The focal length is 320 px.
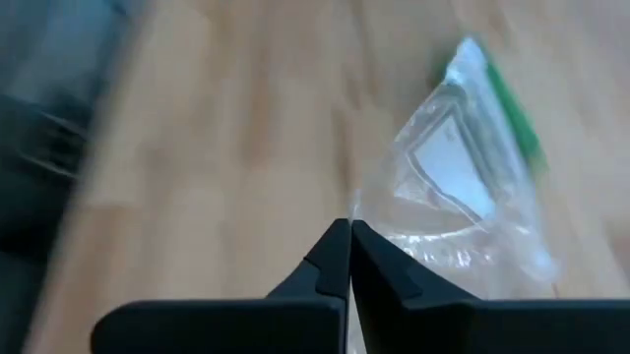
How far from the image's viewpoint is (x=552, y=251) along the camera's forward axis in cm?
20.2

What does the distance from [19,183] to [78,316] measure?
0.120 meters

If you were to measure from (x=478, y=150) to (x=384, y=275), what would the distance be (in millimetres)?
203

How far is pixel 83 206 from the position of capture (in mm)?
263

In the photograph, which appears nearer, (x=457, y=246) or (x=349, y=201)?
(x=457, y=246)

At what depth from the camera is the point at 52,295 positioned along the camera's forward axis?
0.234 metres

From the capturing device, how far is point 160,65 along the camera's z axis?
320 mm

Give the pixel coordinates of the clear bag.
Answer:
(374, 222)

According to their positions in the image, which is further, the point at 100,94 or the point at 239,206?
the point at 100,94

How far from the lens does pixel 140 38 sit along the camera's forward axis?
0.341 metres

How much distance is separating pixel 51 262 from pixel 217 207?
13.6cm

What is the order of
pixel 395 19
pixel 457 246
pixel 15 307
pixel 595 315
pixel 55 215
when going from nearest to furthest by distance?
1. pixel 595 315
2. pixel 457 246
3. pixel 15 307
4. pixel 55 215
5. pixel 395 19

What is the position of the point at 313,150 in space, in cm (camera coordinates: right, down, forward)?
(-0.6, -2.2, 25.6)

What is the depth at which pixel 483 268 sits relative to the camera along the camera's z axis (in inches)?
7.98

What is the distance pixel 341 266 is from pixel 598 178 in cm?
23.8

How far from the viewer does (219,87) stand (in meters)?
0.298

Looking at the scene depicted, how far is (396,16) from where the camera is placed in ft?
1.007

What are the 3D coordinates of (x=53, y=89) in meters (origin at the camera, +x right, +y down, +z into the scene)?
(-0.252, -0.083, 0.297)
